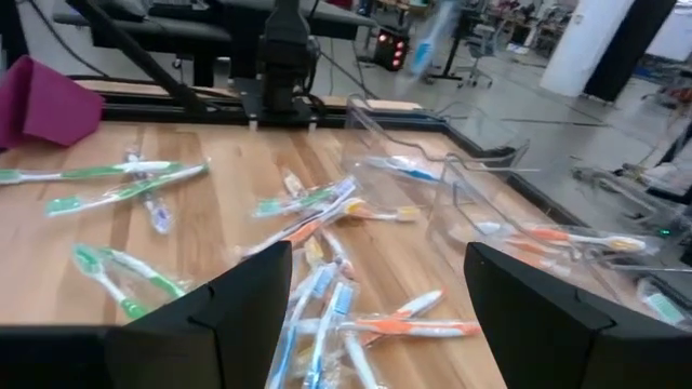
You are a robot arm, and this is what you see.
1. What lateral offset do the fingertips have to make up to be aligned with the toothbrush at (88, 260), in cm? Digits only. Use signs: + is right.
-21.4
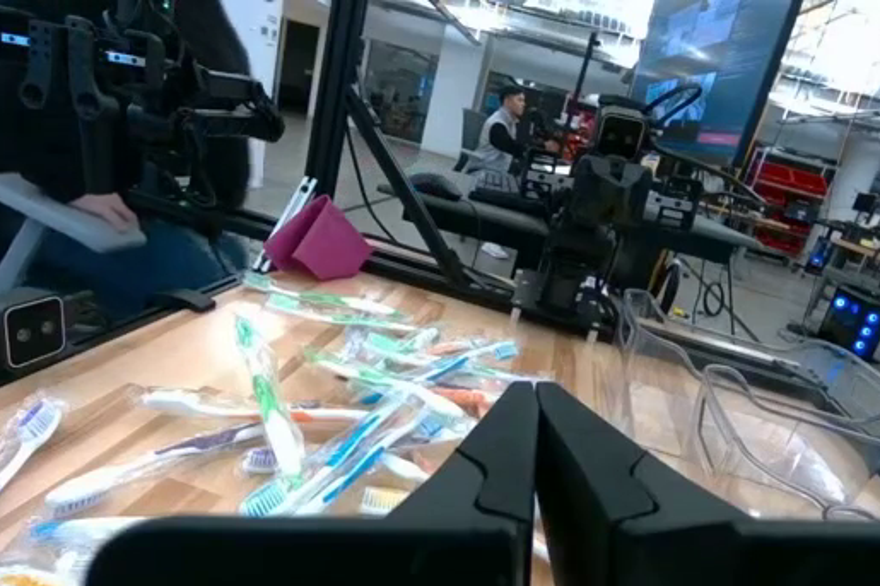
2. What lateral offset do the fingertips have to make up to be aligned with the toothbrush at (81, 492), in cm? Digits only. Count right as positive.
-22.2
